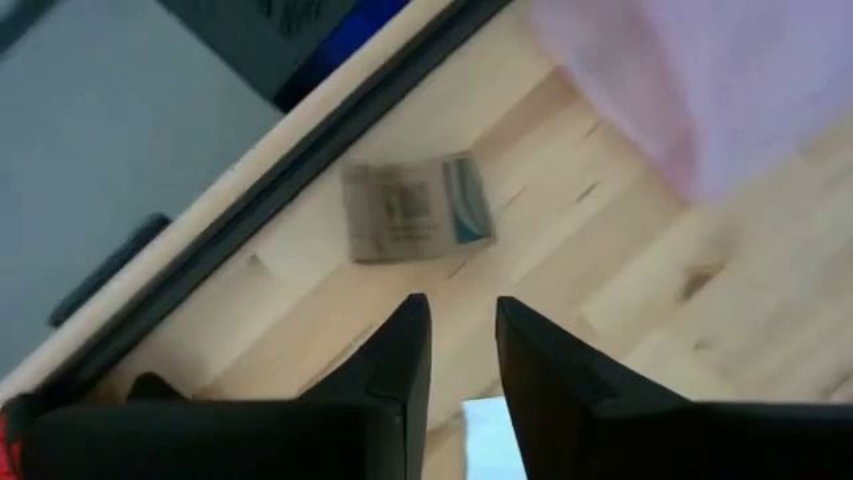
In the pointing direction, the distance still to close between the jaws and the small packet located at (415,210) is 0.161m.
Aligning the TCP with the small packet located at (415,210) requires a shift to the left.
